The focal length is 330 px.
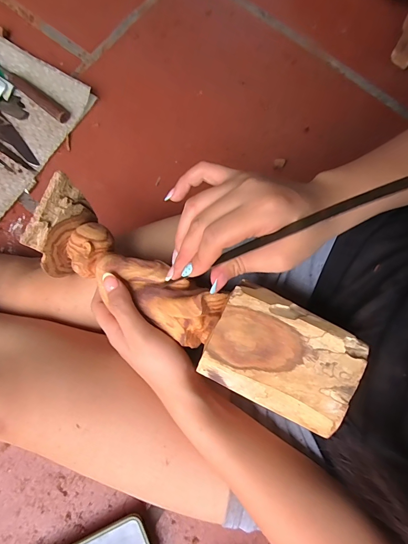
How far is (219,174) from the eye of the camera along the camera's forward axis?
10.35 inches

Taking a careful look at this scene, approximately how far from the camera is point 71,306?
344 millimetres

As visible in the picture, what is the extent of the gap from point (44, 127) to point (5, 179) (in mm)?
103

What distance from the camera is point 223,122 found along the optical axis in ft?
1.78

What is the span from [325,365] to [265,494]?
0.11 m

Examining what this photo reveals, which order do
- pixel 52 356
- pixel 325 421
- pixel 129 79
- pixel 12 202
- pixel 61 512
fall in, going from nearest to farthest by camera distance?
pixel 325 421 → pixel 52 356 → pixel 61 512 → pixel 12 202 → pixel 129 79

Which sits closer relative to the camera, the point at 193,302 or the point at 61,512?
the point at 193,302

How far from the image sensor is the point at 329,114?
56.6cm

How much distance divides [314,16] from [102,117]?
0.42 meters

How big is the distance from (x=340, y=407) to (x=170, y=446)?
0.488ft

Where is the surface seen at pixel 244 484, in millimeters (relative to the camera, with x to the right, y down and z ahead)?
(32, 168, 251)

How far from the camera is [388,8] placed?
0.61m

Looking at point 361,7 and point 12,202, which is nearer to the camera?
point 12,202

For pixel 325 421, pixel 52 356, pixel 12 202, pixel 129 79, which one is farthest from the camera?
pixel 129 79

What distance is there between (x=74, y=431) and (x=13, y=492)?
240 millimetres

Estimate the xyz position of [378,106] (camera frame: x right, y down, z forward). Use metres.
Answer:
(0.302, -0.285, 0.580)

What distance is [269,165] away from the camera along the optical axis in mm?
522

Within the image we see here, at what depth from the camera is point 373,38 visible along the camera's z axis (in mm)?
615

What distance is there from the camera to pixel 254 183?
0.753 ft

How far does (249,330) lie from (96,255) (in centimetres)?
15.9

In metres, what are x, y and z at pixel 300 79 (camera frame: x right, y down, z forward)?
(0.165, -0.330, 0.575)

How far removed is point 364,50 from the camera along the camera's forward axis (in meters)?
0.61

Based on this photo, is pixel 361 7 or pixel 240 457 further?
pixel 361 7
